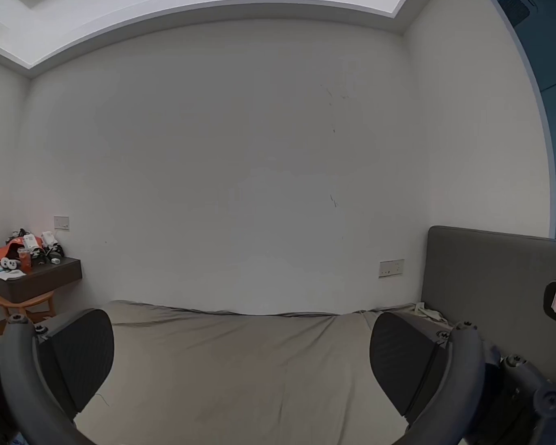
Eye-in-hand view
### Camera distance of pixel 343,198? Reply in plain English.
4.1ft from the camera.

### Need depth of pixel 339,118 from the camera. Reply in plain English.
4.0ft.

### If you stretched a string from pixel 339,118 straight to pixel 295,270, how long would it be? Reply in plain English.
Looks like 2.9ft.

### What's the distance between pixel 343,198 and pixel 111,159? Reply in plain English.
Roughly 4.6ft in a straight line.

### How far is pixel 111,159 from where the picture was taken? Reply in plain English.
Approximately 3.7ft.

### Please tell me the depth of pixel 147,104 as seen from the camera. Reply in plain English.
It's roughly 3.7ft from the lens.

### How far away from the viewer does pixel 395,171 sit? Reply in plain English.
That's 4.1ft.

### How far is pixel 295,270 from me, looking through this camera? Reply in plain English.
Looks like 4.1ft.

